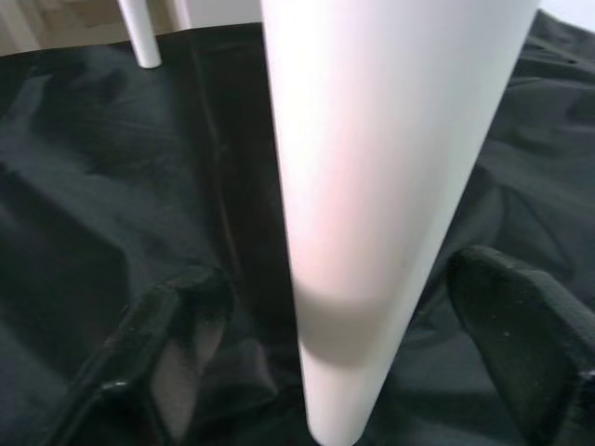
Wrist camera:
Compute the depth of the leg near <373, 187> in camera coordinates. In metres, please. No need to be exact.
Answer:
0.06 m
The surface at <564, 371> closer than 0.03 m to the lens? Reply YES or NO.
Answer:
NO
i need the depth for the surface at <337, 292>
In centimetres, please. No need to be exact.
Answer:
8 cm
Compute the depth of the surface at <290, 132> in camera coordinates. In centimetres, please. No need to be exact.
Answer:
7 cm
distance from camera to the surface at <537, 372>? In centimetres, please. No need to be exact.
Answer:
7 cm
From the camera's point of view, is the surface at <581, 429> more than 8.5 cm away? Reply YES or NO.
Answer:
NO
